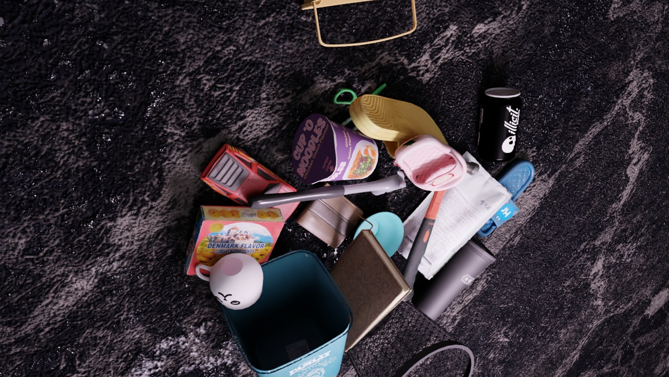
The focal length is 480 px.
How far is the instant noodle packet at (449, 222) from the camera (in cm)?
107.2
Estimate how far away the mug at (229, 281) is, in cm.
82.0
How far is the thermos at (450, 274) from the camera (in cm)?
113.2
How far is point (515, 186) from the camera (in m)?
1.107
